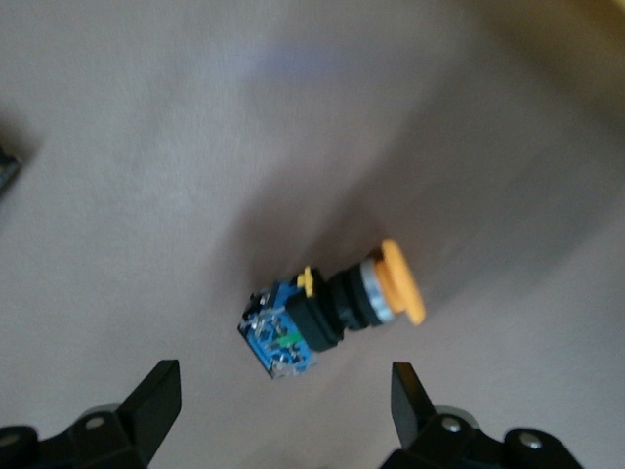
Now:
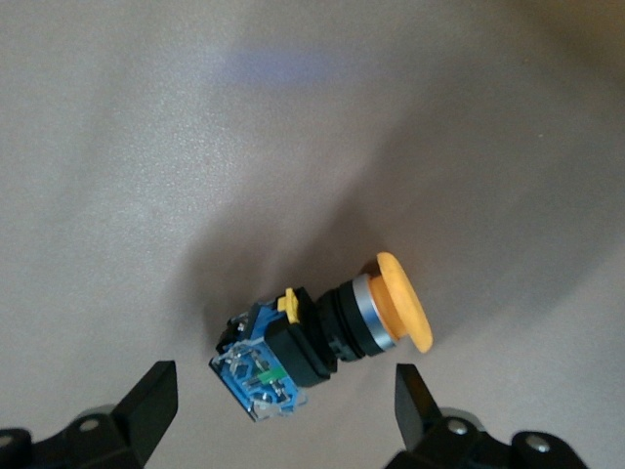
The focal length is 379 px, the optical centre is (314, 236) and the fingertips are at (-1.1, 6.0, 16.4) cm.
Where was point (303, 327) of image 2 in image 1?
[317, 301]
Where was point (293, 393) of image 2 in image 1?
[306, 355]
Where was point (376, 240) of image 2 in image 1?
[382, 229]
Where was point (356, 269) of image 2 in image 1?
[364, 254]
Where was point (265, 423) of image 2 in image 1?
[281, 381]
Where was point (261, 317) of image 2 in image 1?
[281, 291]
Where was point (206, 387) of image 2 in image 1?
[232, 349]
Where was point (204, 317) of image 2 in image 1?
[233, 288]
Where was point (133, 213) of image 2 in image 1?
[175, 199]
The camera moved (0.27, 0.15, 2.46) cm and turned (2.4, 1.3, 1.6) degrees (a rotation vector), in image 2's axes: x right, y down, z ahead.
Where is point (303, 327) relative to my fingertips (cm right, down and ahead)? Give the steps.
Same point in image 1: (317, 301)
Lens distortion: small
Without the rotation = (317, 301) rotated by (-2.4, -1.3, -1.6) degrees = (310, 317)
Parallax in y = 317 - 327 = -10 px
Pixels from centre = 317 - 236 = 81 px
Depth = (focal length * move down - pixels from centre * move ahead) / parallax = (379 * 0.15 - 81 * 2.46) / (-10) = (56.85 - 199.26) / (-10) = -142.41 / (-10) = 14.2 cm
Right of the camera = (x - centre x) * depth / focal length = (303 - 314) * 14.2 / 379 = -0.4 cm
Down from the camera = (y - centre y) * depth / focal length = (327 - 236) * 14.2 / 379 = 3.4 cm
From the fingertips = (right, down, depth) - fingertips = (-0.4, 3.4, 14.2) - (-1.1, 6.0, 16.4) = (0.7, -2.6, -2.2) cm
Between the fingers? no
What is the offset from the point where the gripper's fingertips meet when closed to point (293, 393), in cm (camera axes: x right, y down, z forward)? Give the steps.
Same point in image 1: (306, 355)
Lens distortion: small
Without the rotation = (306, 355) rotated by (-2.4, -1.3, -1.6) degrees = (301, 373)
Parallax in y = 373 - 393 = -20 px
Pixels from centre = 373 - 236 = 137 px
Depth = (focal length * move down - pixels from centre * move ahead) / parallax = (379 * 0.15 - 137 * 2.46) / (-20) = (56.85 - 337.02) / (-20) = -280.17 / (-20) = 14.0 cm
Right of the camera = (x - centre x) * depth / focal length = (293 - 314) * 14.0 / 379 = -0.8 cm
Down from the camera = (y - centre y) * depth / focal length = (393 - 236) * 14.0 / 379 = 5.8 cm
From the fingertips = (right, down, depth) - fingertips = (-0.8, 5.8, 14.0) - (-1.1, 6.0, 16.4) = (0.3, -0.2, -2.4) cm
Between the fingers? yes
